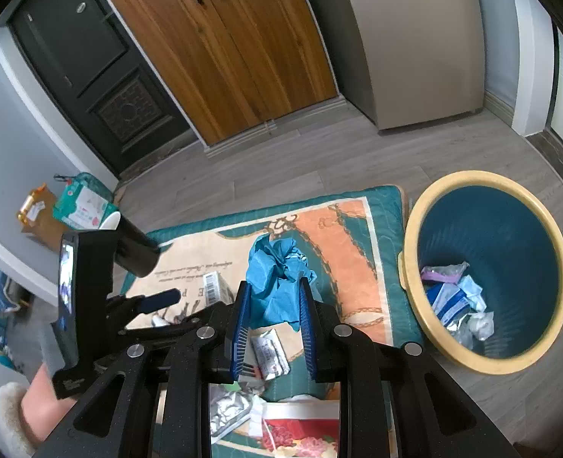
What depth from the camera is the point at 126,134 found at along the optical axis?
125.0 centimetres

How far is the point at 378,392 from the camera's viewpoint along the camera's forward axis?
0.05 metres

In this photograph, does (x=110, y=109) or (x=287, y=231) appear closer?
(x=287, y=231)

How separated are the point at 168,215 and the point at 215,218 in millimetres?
620

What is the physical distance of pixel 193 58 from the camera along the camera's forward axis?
62.3cm

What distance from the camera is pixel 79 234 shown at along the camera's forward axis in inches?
3.77

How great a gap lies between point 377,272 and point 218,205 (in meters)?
0.67

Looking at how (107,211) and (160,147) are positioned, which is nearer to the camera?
(107,211)

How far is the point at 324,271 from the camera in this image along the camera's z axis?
0.915 ft

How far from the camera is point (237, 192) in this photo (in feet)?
2.69

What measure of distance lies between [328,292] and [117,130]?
5.509 ft

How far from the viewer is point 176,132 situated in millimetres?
1332

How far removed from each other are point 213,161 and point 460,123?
3.499 feet

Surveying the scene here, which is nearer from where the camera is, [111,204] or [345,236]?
[345,236]

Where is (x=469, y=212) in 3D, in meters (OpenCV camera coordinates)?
(0.287, -0.025, 0.271)

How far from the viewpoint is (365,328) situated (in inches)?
8.68

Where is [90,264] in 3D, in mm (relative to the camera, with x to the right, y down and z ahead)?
(-110, 20, 100)

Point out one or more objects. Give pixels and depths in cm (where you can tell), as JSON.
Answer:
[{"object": "crumpled blue wad", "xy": [275, 260]}, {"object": "bin", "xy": [412, 237], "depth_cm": 22.7}, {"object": "small sachet", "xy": [271, 355], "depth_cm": 23.8}, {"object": "red printed packet", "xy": [298, 435]}]
